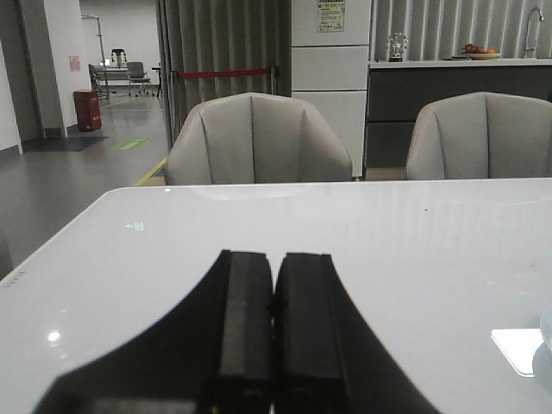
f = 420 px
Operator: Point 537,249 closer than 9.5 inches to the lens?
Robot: no
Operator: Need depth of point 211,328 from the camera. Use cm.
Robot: That's 8.2 centimetres.
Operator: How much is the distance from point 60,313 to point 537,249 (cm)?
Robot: About 62.6 centimetres, straight-line.
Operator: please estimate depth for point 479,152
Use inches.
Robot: I'd say 44.6 inches.
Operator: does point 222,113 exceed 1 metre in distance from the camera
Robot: yes
